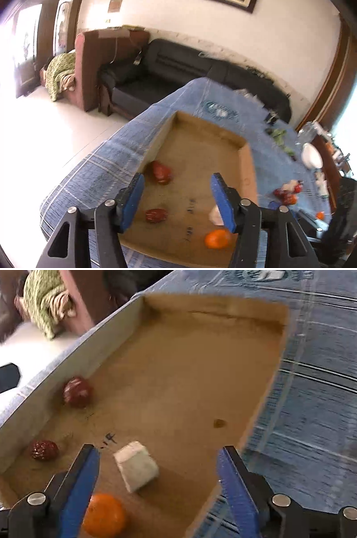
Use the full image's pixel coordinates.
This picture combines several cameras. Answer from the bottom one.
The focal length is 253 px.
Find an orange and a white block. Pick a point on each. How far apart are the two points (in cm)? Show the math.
Orange: at (103, 515), depth ≈ 14.5 cm
White block: at (135, 466), depth ≈ 16.2 cm
Offset across the image ≈ 3.6 cm
Depth offset = 16.2 - 14.5 = 1.7 cm
Straight-line distance = sqrt(offset across the image^2 + depth offset^2) = sqrt(3.6^2 + 1.7^2) = 4.0 cm
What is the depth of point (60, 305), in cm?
167.0
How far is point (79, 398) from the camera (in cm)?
24.1
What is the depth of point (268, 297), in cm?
31.1
